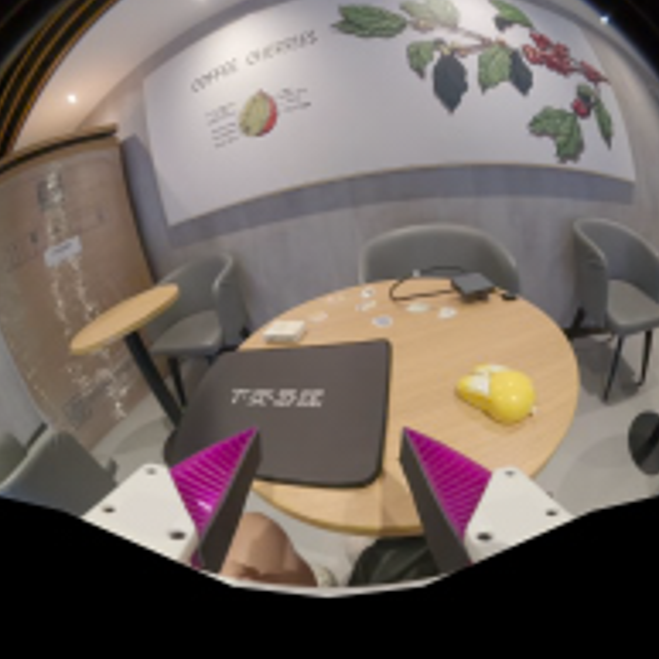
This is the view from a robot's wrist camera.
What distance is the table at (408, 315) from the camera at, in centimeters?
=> 51.1
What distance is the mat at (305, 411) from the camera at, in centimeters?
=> 34.4
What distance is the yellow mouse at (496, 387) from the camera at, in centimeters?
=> 27.5
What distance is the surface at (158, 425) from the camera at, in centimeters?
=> 155.9
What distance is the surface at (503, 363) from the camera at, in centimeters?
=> 34.4
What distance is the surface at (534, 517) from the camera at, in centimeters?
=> 6.1
